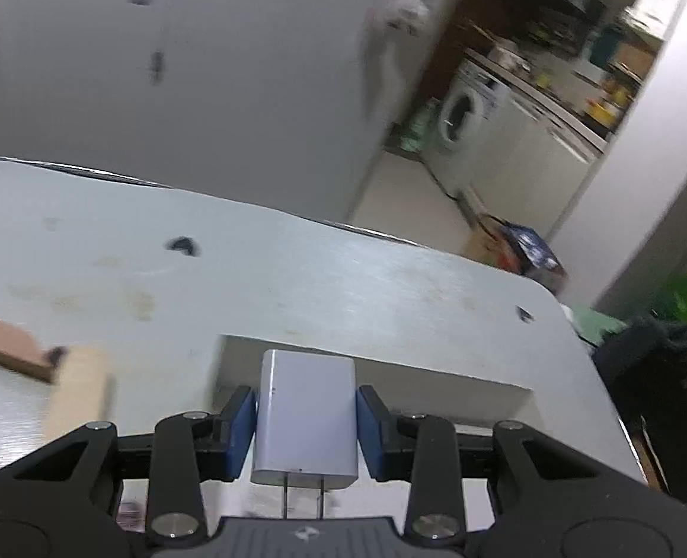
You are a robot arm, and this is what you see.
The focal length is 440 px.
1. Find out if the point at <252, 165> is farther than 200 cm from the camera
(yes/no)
no
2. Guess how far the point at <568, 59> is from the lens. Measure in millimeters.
2371 mm
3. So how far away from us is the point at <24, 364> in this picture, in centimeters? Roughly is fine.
23 cm
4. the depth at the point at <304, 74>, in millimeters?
947 mm
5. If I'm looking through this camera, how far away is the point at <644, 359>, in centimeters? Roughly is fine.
48 cm
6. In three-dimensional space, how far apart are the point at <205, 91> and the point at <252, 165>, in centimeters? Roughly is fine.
23 cm
